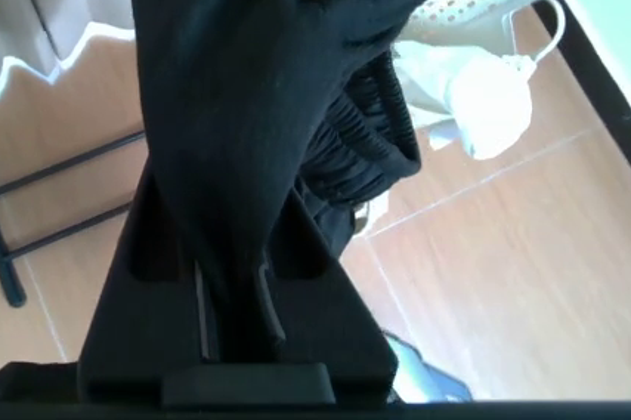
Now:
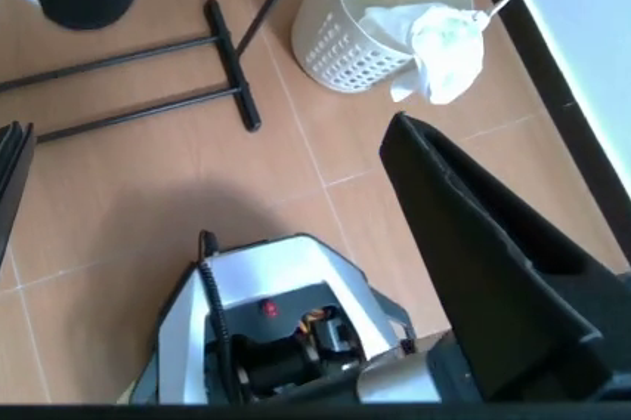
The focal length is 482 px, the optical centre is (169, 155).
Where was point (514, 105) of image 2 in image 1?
[565, 122]
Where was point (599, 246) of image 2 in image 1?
out of view
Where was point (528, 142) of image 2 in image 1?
[582, 162]
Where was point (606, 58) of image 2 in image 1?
out of view
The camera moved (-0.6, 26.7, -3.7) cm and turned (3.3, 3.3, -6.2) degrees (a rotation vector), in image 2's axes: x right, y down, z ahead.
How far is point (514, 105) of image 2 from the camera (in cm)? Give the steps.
Same point in image 1: (565, 122)
Lens distortion: too large to triangulate
Depth ≈ 151.6 cm
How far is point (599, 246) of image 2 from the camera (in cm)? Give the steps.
Same point in image 1: out of view, so can't triangulate
Depth ≈ 139.7 cm
